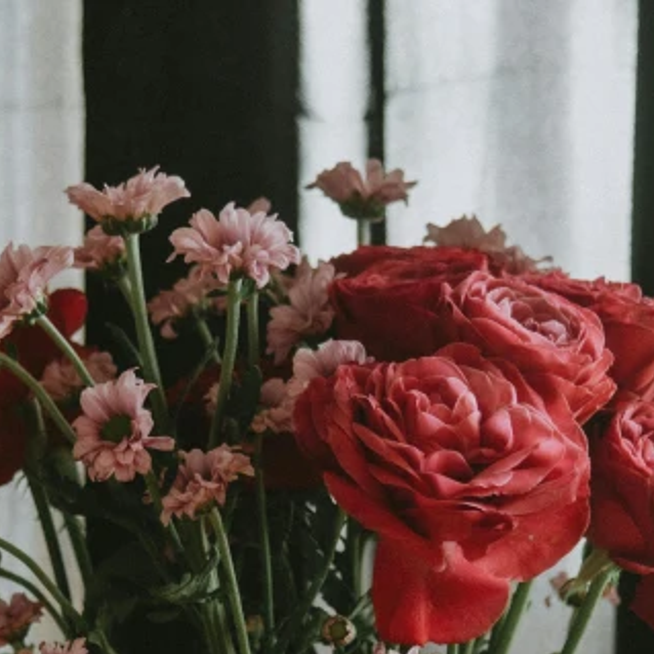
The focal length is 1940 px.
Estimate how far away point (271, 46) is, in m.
0.80
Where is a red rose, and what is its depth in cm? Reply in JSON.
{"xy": [447, 484], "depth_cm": 52.0}
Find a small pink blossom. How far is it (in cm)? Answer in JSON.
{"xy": [234, 244], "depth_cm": 58.3}
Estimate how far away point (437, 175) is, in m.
0.84
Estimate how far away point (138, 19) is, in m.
0.82
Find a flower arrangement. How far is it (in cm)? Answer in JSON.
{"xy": [296, 634], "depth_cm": 63.5}
